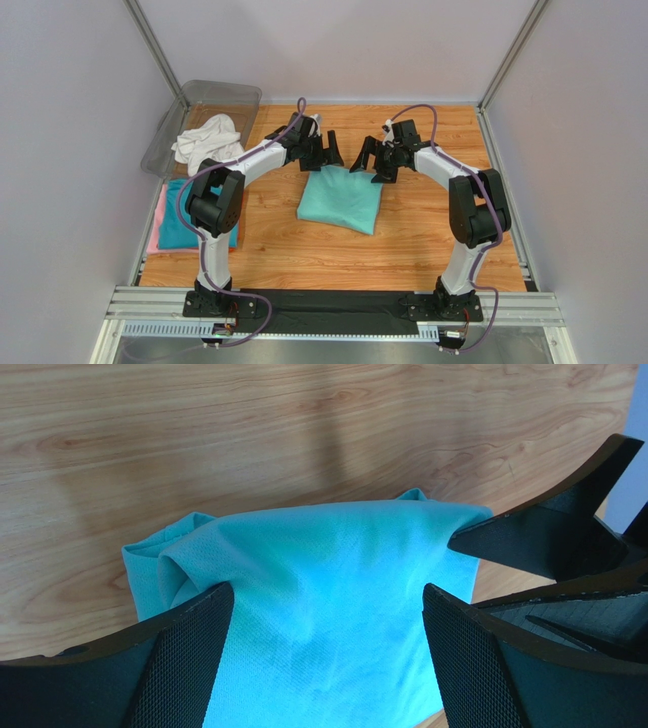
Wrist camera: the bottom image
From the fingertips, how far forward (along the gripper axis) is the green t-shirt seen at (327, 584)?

0.025 m along the approach axis.

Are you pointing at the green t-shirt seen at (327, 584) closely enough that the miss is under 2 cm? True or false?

False.

